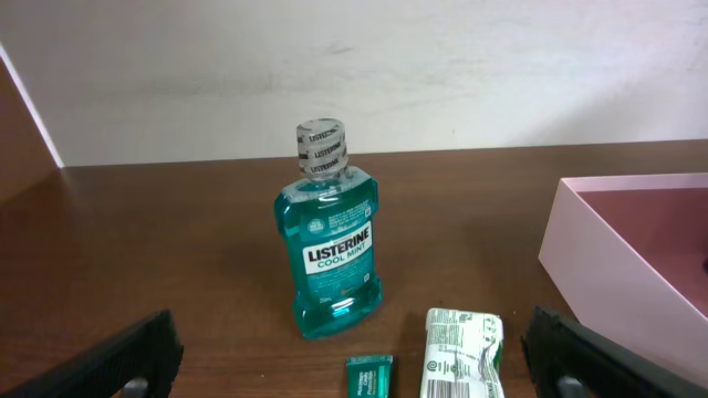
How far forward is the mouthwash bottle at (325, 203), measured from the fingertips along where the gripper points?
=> The mouthwash bottle at (325, 203): 0.141 meters.
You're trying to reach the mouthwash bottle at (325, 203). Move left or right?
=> Left, as far as I can tell.
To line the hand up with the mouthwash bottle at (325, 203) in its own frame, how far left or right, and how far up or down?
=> Shift 0.019 meters left and 0.035 meters down.
